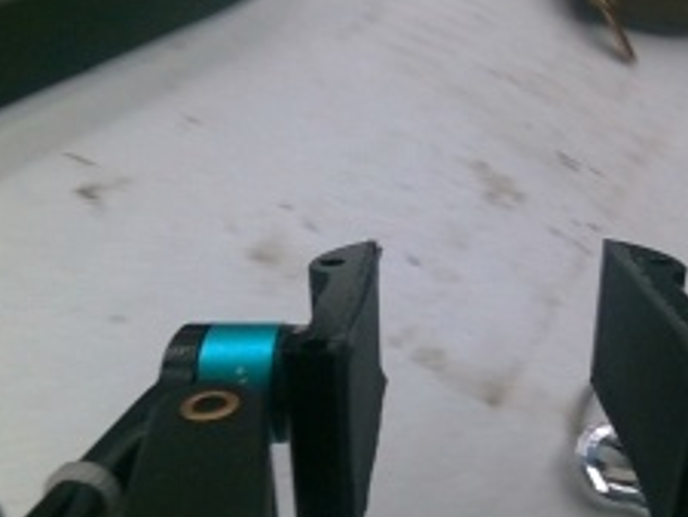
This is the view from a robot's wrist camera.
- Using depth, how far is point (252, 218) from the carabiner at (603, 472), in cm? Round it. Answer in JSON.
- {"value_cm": 11}
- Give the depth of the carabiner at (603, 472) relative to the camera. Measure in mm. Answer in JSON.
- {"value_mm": 142}
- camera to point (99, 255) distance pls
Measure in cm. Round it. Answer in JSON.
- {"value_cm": 18}
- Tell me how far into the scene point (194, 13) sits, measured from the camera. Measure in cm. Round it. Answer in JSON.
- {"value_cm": 24}
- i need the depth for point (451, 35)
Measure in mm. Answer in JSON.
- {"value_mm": 265}
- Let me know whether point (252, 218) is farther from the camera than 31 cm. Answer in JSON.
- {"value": false}
